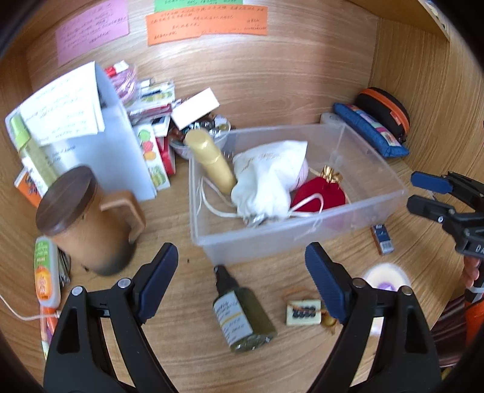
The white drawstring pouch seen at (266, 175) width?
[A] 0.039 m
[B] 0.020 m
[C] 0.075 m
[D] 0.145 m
[C] 0.075 m
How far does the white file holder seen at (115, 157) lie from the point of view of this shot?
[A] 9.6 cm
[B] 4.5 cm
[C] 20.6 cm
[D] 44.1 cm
[C] 20.6 cm
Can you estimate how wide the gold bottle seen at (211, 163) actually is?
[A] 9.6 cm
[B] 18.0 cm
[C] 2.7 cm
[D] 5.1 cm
[C] 2.7 cm
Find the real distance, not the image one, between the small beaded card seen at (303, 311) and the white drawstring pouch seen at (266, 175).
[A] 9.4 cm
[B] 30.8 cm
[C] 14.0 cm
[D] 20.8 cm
[C] 14.0 cm
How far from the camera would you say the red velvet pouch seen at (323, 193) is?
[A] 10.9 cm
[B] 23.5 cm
[B] 23.5 cm
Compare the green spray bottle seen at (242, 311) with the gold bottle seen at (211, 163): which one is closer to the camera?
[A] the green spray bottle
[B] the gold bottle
[A] the green spray bottle
